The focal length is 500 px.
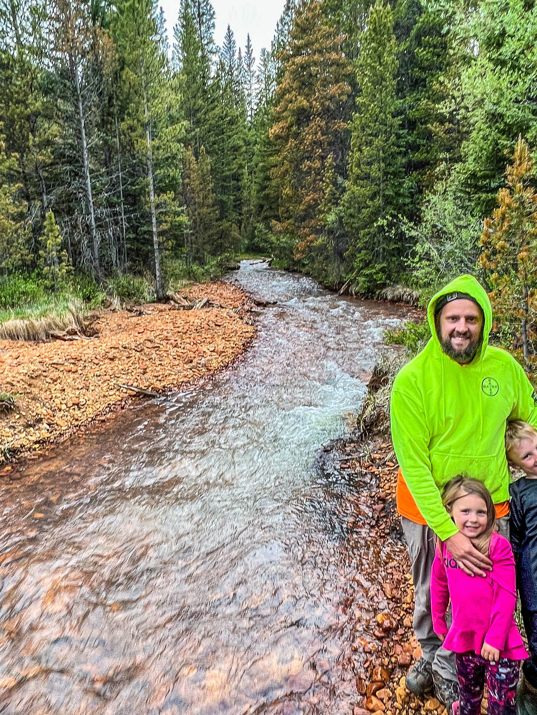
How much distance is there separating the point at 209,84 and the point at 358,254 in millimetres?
15823

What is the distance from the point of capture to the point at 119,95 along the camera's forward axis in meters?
16.7

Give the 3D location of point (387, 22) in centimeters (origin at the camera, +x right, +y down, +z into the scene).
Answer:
(379, -1044, 1610)

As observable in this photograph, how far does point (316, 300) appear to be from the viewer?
17508 millimetres

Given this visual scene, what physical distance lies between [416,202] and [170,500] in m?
15.2

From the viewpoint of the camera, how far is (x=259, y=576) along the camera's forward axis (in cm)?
376

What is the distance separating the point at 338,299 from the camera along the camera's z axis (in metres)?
17.8

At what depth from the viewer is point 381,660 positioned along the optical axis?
284 cm

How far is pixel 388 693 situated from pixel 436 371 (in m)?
1.81

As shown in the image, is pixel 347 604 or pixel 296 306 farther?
pixel 296 306

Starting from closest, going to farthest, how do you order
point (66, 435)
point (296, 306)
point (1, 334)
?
point (66, 435), point (1, 334), point (296, 306)

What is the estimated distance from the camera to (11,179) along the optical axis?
16452 mm

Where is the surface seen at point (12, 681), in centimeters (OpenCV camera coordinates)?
(-154, 197, 295)

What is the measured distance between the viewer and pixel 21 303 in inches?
557

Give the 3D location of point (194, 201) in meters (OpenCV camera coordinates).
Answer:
(-3.52, -7.48, 24.80)

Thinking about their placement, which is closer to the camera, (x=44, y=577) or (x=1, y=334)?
(x=44, y=577)

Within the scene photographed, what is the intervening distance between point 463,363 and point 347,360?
25.2ft

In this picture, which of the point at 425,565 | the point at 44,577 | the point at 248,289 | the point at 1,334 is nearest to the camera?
the point at 425,565

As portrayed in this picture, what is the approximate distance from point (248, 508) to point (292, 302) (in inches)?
508

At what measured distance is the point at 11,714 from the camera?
2.73 metres

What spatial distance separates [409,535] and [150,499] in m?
3.14

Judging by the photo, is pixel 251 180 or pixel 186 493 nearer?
pixel 186 493

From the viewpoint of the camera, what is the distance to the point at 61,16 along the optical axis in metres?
14.6
